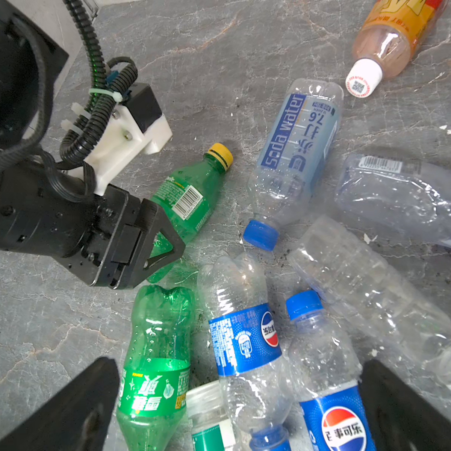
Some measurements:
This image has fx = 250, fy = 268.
Question: If the green bottle at (155, 374) shifted slightly left in the frame, would the horizontal distance between the green bottle at (155, 374) and the white cap at (365, 74) shrink?
Answer: no

Question: Tapping the green bottle at (155, 374) on its right side as the camera sees it: will that move the green bottle at (155, 374) away from the orange-labelled bottle at (393, 32)?
Answer: yes

Question: To start with the rightmost of the two items in the image, which should the arm pick up, the Pepsi bottle at (323, 357) or the orange-labelled bottle at (393, 32)?
Answer: the orange-labelled bottle

Question: Which way should I slide the crop box to centre the Pepsi bottle at (323, 357), right or left?
Answer: right

Question: Sliding the camera sideways to centre the white cap at (365, 74), which way should it move, left or right?
Answer: right

